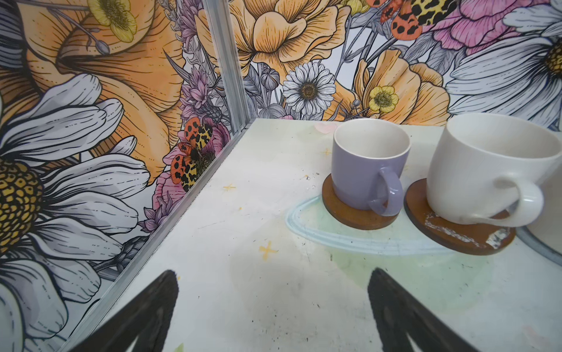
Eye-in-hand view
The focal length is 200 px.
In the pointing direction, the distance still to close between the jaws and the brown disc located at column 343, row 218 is 15 cm.
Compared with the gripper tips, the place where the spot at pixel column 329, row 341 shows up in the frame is lower.
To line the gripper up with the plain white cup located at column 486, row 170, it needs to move 20 cm right.
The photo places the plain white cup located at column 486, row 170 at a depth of 18 cm.
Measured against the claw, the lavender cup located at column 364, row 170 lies right.
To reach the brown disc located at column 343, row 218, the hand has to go right.
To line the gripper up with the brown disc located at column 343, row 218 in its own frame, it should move 10 cm right and 8 cm down.
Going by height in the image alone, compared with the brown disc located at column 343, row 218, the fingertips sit lower.
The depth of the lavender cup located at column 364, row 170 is 22 cm.
